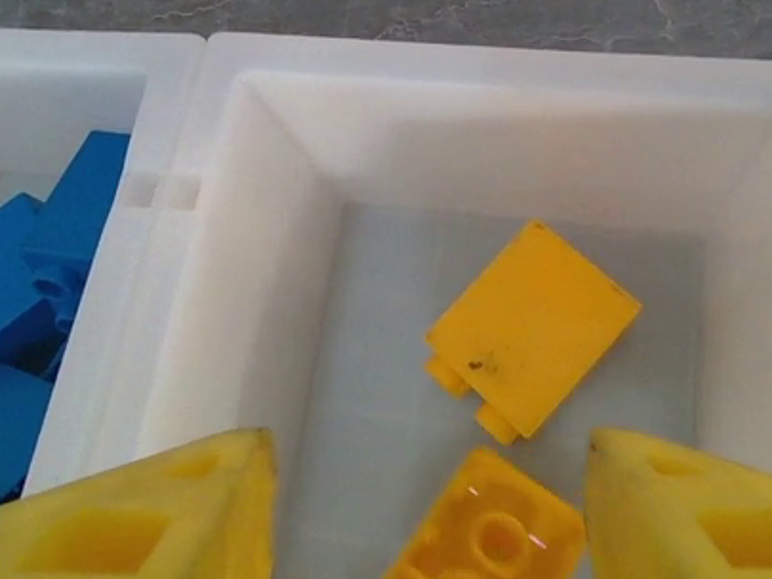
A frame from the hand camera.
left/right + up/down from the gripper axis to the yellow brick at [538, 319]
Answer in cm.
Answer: right: 2.4 cm; down: 2.6 cm
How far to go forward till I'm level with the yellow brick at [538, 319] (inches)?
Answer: 2.6 in
